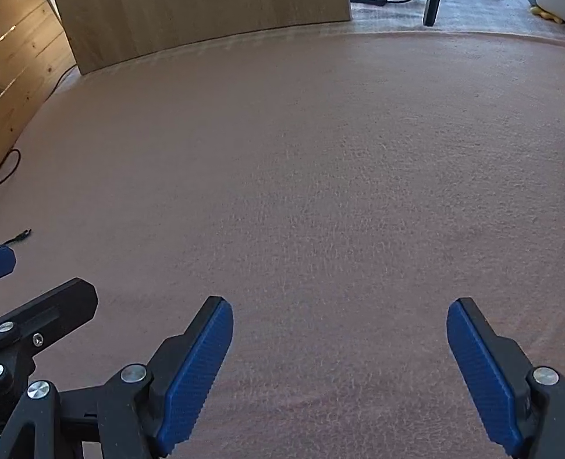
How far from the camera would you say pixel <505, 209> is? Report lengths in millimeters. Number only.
237

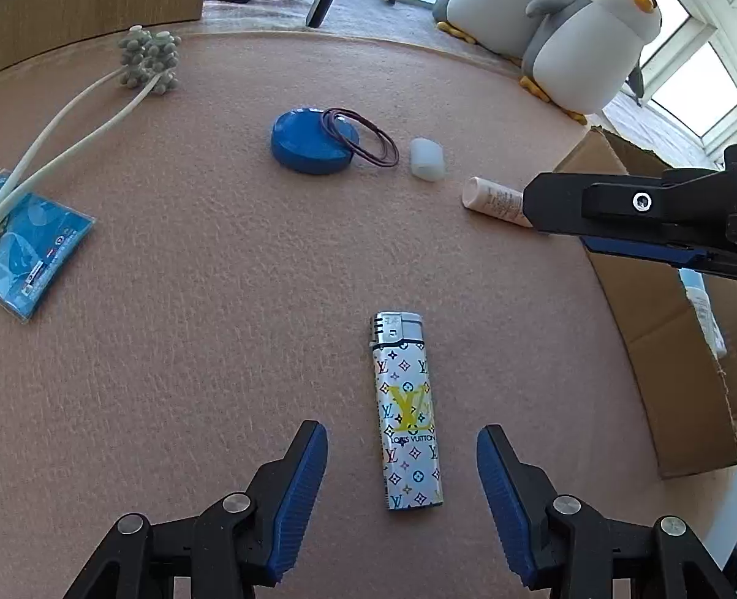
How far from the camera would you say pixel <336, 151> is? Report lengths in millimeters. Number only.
195

